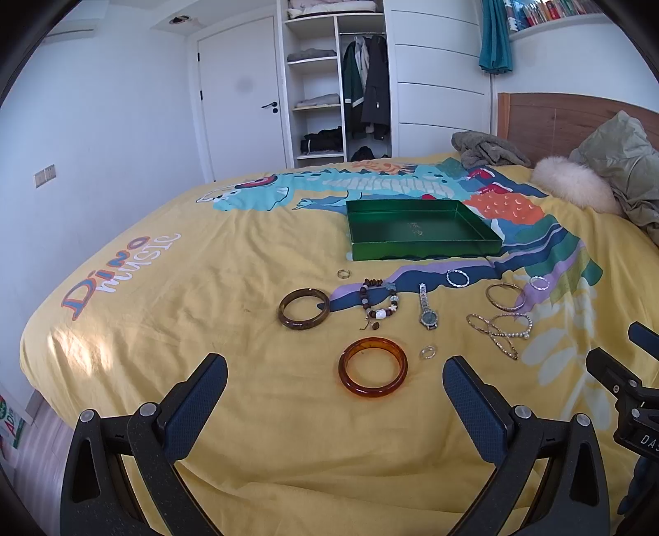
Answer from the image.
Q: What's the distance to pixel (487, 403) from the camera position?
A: 6.5 cm.
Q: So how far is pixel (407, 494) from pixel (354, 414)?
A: 9.8 cm.
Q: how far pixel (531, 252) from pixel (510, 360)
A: 29.4 cm.
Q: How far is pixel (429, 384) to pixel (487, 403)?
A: 19.8 cm.
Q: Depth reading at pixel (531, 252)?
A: 40.4 cm.
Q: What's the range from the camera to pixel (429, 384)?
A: 24.3 cm.
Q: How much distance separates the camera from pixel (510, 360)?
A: 24.3 cm.
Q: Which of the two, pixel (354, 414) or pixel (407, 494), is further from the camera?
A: Pixel (354, 414).
